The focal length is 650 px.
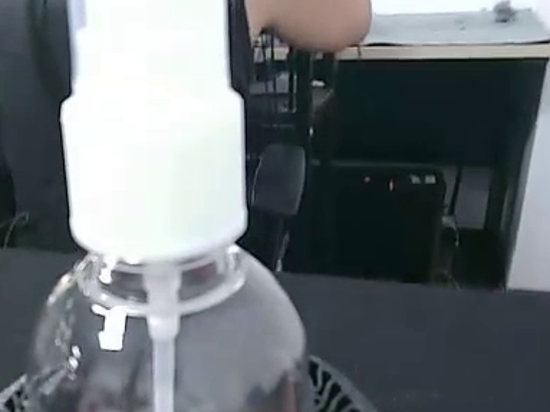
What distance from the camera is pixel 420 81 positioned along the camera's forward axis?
160.7cm

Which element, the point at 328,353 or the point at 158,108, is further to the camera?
the point at 328,353

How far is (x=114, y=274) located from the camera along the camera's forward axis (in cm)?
9.0

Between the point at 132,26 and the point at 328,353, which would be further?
the point at 328,353

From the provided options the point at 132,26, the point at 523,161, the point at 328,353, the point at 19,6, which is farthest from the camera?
the point at 523,161

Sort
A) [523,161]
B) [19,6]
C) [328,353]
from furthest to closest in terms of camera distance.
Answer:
[523,161] → [19,6] → [328,353]

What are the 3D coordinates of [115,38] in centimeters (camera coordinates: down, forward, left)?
(-2.1, 8.0, 2.0)

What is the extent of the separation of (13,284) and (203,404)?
0.288 meters

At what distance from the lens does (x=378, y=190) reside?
159.4cm

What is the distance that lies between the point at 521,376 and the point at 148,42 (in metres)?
0.262

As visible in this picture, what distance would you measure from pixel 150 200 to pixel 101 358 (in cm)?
2.5

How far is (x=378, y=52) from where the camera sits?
4.995ft

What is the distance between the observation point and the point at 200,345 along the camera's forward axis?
0.092 metres

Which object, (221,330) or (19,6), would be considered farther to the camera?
(19,6)

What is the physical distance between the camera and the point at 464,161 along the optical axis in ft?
5.531

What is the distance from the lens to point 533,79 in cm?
158.6

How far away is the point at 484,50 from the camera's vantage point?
1.494 m

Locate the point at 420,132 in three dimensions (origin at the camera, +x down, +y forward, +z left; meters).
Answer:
(-0.176, 1.658, -0.350)

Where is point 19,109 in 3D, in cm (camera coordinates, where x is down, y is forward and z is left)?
(-8.4, 55.3, 22.1)

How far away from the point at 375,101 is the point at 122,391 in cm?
158.3

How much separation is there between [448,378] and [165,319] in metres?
0.227

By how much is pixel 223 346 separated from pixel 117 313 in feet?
0.053

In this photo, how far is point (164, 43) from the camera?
3.16 inches
